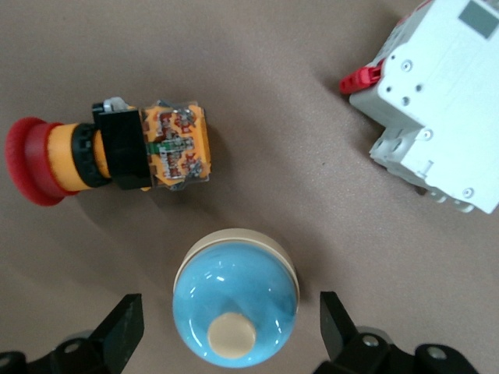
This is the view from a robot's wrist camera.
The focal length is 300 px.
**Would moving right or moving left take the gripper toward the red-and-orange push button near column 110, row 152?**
left

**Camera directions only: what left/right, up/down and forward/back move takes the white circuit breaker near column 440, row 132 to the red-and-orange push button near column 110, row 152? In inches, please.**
5.0 left, 0.3 down and 0.3 forward

